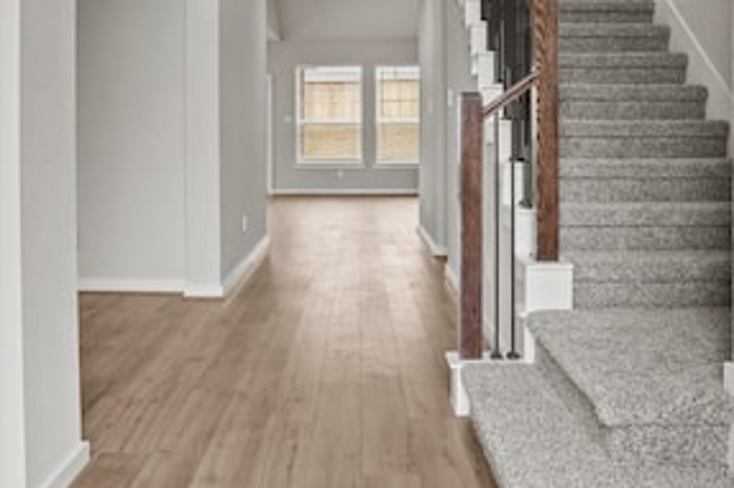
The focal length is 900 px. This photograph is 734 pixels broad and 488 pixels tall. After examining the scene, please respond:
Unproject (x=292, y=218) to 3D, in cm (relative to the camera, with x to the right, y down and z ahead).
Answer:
(-92, -34, 1113)

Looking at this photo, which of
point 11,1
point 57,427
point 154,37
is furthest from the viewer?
point 154,37

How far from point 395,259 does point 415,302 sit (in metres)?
1.91

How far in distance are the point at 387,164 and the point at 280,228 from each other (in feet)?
15.4

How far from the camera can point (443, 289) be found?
6.19 meters

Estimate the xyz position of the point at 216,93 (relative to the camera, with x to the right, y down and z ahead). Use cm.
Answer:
(-97, -97, 569)

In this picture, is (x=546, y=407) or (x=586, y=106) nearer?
(x=546, y=407)

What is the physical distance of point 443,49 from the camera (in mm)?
7216

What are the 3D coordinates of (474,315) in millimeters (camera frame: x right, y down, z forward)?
(432, 279, 3675)

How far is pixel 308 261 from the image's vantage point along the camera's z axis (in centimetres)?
757

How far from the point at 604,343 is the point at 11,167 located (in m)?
1.92

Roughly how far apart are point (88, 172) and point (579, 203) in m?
3.47

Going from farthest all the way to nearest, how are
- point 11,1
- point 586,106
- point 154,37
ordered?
point 154,37 → point 586,106 → point 11,1

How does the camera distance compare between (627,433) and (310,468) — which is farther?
(310,468)

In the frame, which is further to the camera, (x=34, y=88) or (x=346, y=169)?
(x=346, y=169)

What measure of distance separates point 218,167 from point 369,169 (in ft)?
28.8

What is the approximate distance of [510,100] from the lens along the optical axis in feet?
12.0

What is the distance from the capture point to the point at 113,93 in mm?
5892

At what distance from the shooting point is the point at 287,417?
3562mm

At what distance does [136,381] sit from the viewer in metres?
4.03

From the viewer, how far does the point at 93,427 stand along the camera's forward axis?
11.2 ft

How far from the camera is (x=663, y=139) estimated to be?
419 cm

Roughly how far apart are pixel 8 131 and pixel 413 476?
1.63m
